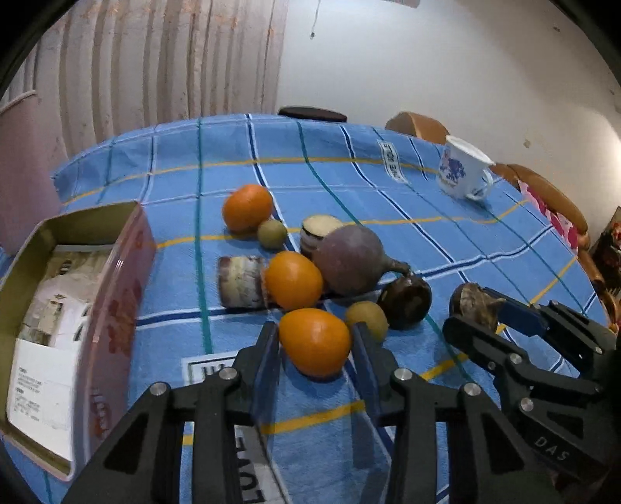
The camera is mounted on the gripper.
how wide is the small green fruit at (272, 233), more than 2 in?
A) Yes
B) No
B
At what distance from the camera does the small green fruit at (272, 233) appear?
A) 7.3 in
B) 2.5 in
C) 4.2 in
A
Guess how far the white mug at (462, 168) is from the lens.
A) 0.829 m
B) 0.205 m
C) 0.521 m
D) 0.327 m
D
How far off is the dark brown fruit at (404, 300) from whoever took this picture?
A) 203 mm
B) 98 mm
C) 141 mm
C
